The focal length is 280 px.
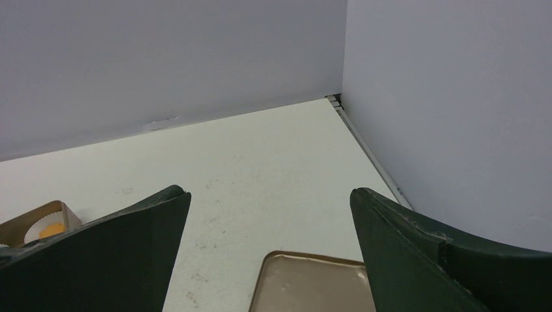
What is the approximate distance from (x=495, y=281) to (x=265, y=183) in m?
0.51

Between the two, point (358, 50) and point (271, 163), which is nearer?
point (271, 163)

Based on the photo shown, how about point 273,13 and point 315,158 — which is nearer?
point 315,158

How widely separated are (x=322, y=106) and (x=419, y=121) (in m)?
0.29

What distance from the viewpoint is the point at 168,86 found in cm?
71.0

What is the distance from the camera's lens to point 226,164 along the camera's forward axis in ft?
2.03

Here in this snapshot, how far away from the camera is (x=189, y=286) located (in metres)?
0.42

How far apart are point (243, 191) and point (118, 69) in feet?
1.39

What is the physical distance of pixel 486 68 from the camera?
344mm

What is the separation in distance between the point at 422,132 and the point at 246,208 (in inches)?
13.36

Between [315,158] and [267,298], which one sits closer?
[267,298]

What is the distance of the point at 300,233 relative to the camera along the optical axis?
472 mm

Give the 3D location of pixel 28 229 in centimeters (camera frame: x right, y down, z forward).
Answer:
(-44.4, 13.4, 50.4)

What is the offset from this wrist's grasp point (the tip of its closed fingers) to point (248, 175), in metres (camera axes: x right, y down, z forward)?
(-0.049, 0.023, 0.437)

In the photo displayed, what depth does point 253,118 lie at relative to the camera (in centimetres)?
73.9

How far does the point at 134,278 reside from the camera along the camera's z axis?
9.3cm

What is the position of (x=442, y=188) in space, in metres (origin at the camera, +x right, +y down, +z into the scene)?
(0.279, 0.055, 0.462)

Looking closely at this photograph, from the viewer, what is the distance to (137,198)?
570 mm

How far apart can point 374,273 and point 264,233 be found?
14.78 inches

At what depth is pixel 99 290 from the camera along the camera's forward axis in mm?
75

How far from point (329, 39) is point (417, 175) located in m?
0.40

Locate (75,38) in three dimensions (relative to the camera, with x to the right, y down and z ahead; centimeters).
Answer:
(-42.7, -25.4, 60.1)

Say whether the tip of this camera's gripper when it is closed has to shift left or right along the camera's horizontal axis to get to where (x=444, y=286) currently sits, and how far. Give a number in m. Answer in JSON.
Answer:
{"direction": "right", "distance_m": 0.046}

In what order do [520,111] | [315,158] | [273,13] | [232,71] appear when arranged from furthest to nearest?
[232,71] > [273,13] > [315,158] > [520,111]

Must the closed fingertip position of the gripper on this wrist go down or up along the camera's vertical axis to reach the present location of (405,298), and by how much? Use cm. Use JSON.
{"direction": "down", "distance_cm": 2.8}

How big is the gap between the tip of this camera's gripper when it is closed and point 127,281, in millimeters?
78

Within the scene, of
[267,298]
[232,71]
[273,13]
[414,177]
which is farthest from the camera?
[232,71]
